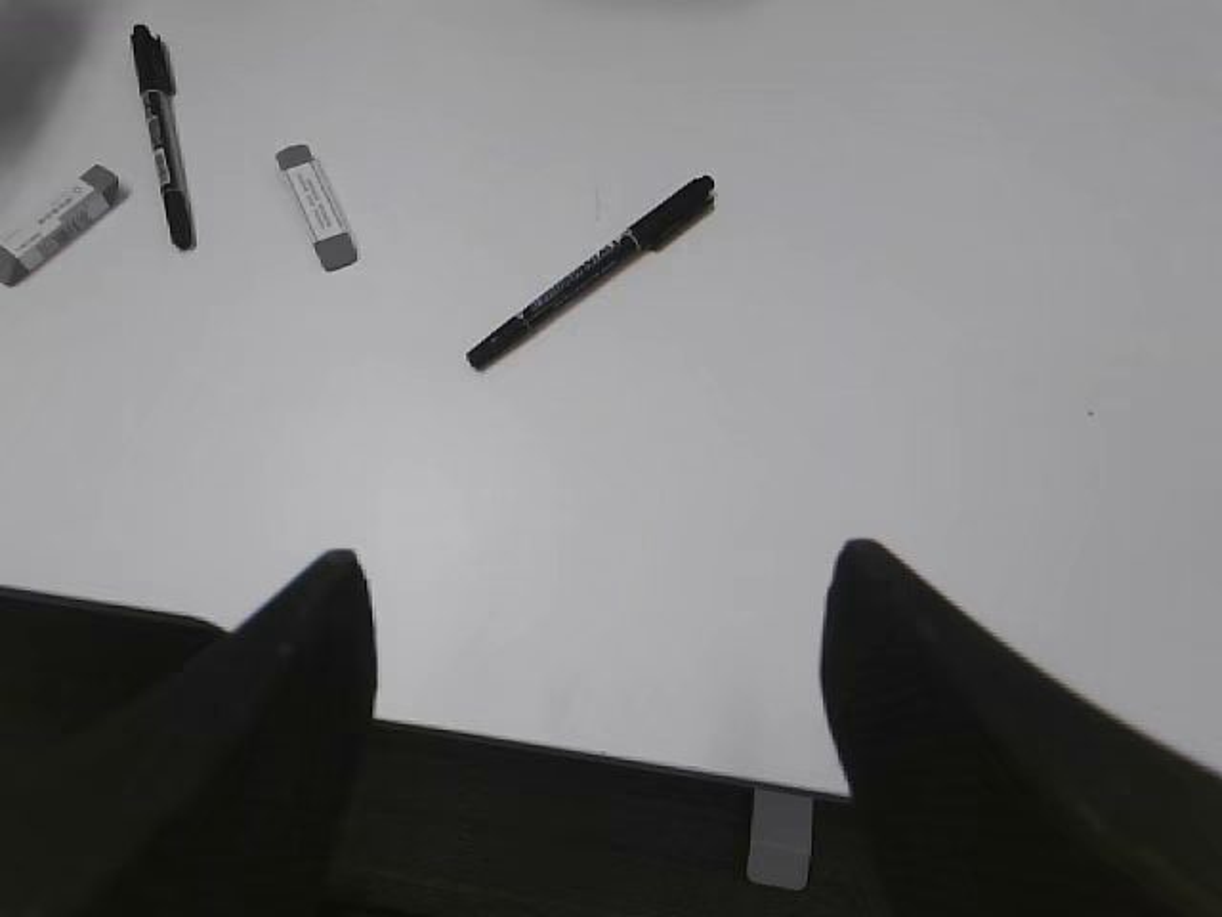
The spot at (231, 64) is 0.0 centimetres above the table.
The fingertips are 20.8 centimetres off the table.
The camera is 32.7 centimetres above the table.
